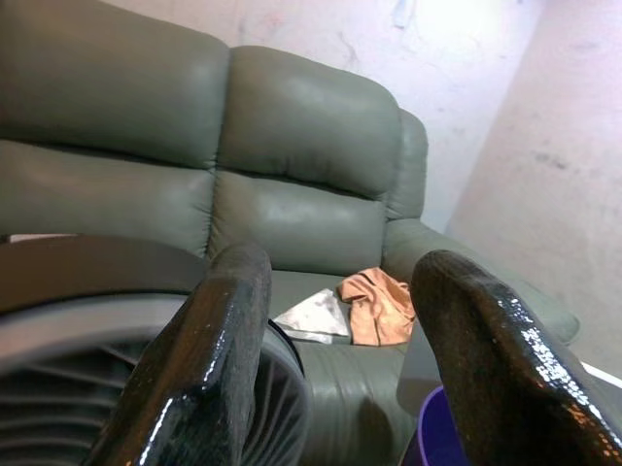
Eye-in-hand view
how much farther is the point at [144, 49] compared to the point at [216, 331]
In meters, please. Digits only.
0.868
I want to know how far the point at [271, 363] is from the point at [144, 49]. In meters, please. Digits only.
0.943
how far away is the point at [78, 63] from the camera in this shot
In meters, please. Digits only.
0.876
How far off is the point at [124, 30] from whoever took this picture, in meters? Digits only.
0.929
